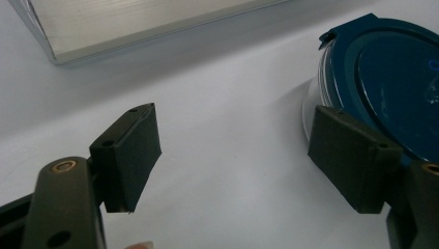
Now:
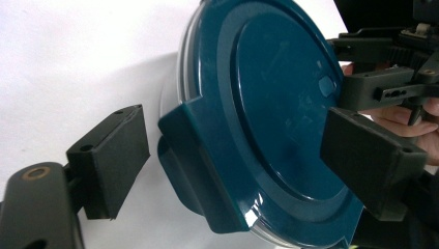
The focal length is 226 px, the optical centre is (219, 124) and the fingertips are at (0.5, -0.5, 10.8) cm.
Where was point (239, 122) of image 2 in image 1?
[373, 121]
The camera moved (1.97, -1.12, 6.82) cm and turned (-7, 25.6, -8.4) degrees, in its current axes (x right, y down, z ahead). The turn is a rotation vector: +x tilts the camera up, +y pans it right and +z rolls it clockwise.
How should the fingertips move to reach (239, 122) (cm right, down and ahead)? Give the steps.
In image 1: (373, 121)
Lens distortion: small, but there's too little parallax to triangulate reliably
Depth by eye ~ 9.2 cm
Right of the camera = (x - centre x) * depth / focal length = (239 - 219) * 9.2 / 226 = 0.8 cm
Down from the camera = (y - centre y) * depth / focal length = (122 - 124) * 9.2 / 226 = -0.1 cm
Offset = (right, down, depth) - fingertips = (0.8, -0.1, 9.2) - (0.5, -0.5, 10.8) = (0.3, 0.4, -1.6) cm
Between the fingers? yes
